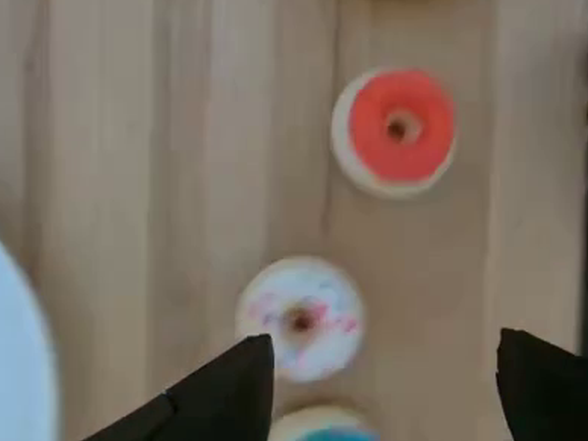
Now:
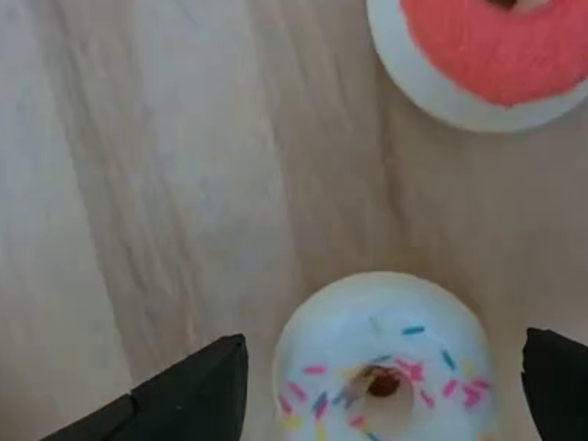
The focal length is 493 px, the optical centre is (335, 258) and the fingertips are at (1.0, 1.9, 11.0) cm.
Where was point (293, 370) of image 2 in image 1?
[254, 296]
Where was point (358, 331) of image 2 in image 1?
[294, 284]
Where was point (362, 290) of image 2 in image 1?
[301, 263]
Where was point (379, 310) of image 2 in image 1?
[307, 275]
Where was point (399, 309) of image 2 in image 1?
[318, 276]
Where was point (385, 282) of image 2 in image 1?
[313, 261]
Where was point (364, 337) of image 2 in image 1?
[297, 284]
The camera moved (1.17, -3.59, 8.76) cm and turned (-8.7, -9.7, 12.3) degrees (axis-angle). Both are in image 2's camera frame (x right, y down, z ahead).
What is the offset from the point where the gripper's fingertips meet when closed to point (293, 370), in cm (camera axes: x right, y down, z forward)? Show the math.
Same point in image 1: (254, 296)
Lens distortion: small
Without the rotation = (254, 296) rotated by (8.7, 9.7, -12.3) degrees = (340, 229)
Parallax in y = 229 - 370 = -141 px
Pixels from centre = 229 - 258 = -29 px
Depth = (focal length * move down - pixels from centre * move ahead) / parallax = (493 * (-3.59) - (-29) * 8.76) / (-141) = (-1769.87 - (-254.04)) / (-141) = -1515.83 / (-141) = 10.8 cm
Right of the camera = (x - centre x) * depth / focal length = (293 - 335) * 10.8 / 493 = -0.9 cm
Down from the camera = (y - centre y) * depth / focal length = (370 - 258) * 10.8 / 493 = 2.5 cm
Offset = (right, down, depth) - fingertips = (-0.9, 2.5, 10.8) - (1.0, 1.9, 11.0) = (-1.9, 0.6, -0.2) cm
Would the fingertips close on that exact spot? yes
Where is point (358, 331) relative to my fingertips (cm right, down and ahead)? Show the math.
Same point in image 1: (294, 284)
Lens distortion: small
Without the rotation = (294, 284) rotated by (8.7, 9.7, -12.3) degrees = (376, 209)
Parallax in y = 209 - 331 = -122 px
Pixels from centre = 209 - 258 = -49 px
Depth = (focal length * move down - pixels from centre * move ahead) / parallax = (493 * (-3.59) - (-49) * 8.76) / (-122) = (-1769.87 - (-429.24)) / (-122) = -1340.63 / (-122) = 11.0 cm
Right of the camera = (x - centre x) * depth / focal length = (358 - 335) * 11.0 / 493 = 0.5 cm
Down from the camera = (y - centre y) * depth / focal length = (331 - 258) * 11.0 / 493 = 1.6 cm
Offset = (right, down, depth) - fingertips = (0.5, 1.6, 11.0) - (1.0, 1.9, 11.0) = (-0.5, -0.3, 0.0) cm
Would the fingertips close on that exact spot? yes
